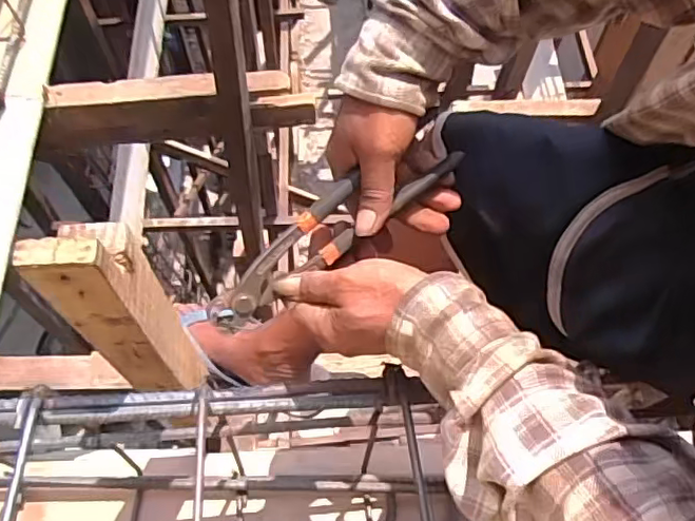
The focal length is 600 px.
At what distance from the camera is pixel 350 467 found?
763 millimetres

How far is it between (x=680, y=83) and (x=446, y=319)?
184 millimetres

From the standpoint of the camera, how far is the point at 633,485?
0.953ft

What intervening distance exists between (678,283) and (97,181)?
185.3cm

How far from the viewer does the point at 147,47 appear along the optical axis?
2.515 m

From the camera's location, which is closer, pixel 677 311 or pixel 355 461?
pixel 677 311

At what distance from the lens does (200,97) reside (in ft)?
3.580

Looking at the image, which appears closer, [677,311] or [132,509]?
[677,311]

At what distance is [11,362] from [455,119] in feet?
2.312

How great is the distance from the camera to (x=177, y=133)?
3.802 ft

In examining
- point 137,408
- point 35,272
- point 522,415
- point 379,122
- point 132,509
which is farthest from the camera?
point 132,509

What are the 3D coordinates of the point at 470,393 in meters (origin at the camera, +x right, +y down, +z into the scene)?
(0.069, 0.075, 0.340)

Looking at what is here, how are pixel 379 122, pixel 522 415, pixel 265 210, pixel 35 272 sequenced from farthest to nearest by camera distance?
pixel 265 210 > pixel 379 122 > pixel 35 272 > pixel 522 415

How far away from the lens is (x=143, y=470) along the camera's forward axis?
76.0 cm

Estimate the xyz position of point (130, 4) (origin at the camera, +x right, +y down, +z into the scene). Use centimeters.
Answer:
(-90.7, -106.8, 252.3)

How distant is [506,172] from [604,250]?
95 millimetres

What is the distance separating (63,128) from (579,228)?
3.174 ft

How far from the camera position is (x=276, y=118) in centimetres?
116.9

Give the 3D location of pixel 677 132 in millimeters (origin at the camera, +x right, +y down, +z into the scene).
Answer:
(213, -83, 389)

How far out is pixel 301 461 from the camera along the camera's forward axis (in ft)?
2.532

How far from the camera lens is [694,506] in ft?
0.918

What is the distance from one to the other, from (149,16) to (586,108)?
2000 millimetres
